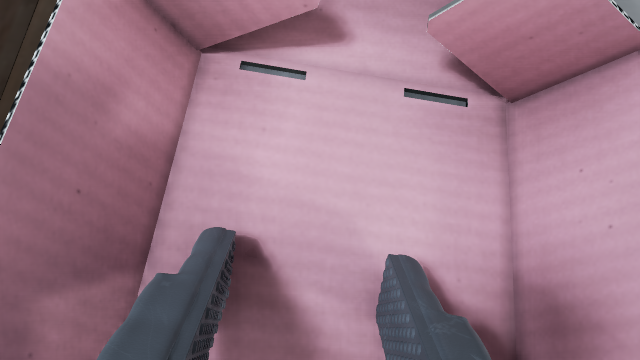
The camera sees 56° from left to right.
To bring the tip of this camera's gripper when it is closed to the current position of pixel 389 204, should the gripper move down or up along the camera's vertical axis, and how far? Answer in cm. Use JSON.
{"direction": "up", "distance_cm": 2.3}

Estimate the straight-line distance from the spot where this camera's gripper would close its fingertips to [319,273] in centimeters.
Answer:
1.0

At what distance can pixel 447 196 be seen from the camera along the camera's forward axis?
23.5cm

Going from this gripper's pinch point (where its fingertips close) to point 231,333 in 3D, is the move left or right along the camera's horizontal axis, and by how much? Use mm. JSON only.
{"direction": "left", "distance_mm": 25}

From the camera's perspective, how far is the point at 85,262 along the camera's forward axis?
0.19 m

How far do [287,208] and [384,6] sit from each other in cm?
10.4

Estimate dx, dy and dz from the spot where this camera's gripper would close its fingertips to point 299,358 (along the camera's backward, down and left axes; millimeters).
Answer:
(6, 27, 2)

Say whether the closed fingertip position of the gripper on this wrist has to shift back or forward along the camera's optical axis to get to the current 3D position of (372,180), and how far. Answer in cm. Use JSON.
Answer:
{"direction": "forward", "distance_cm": 2.9}

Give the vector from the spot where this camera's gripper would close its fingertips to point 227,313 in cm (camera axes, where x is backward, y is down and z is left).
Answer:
(0.2, 1.3, 2.7)

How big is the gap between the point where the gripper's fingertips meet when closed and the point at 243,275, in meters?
0.02

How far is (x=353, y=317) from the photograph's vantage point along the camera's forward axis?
0.21 m

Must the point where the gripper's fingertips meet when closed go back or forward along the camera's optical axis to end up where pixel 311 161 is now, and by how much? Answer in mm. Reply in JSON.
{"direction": "forward", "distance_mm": 29}

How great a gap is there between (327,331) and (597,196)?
0.345 feet

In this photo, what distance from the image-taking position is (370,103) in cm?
25.1

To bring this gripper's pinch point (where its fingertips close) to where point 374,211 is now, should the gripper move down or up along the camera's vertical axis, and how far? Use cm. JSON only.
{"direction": "up", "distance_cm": 2.0}

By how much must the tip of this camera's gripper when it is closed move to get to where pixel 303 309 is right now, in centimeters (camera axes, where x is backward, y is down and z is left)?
(-0.2, 1.2, 0.1)

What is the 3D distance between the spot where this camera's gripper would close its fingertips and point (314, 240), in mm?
18

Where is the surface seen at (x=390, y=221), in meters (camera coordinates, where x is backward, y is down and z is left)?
(-0.227, 0.016, -0.027)

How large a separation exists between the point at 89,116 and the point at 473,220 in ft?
0.47

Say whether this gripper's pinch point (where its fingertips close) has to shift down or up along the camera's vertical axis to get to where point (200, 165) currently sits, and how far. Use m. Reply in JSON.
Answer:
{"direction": "up", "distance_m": 0.038}
